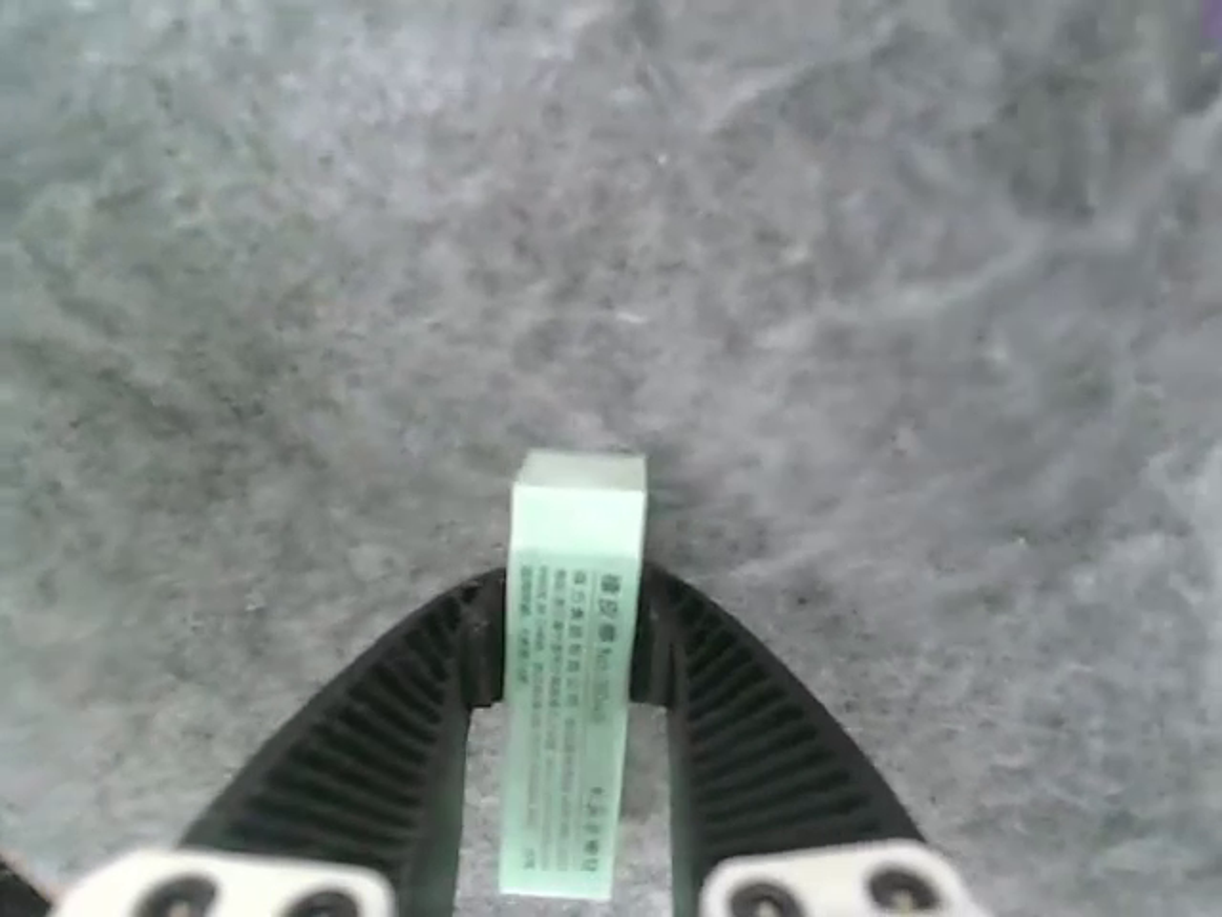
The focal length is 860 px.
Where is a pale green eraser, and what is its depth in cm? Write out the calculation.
Location: (575, 575)
Edges: (504, 671), (629, 679)
Size in the image = √((629 - 504)² + (679 - 671)²) = 125 px
Actual size ≈ 1.7 cm
Depth = focal length · actual size / size in the image = 860 · 1.7 / 125 = 11.7 cm
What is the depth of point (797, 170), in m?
0.101
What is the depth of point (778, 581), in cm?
11.8
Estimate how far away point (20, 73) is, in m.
0.097
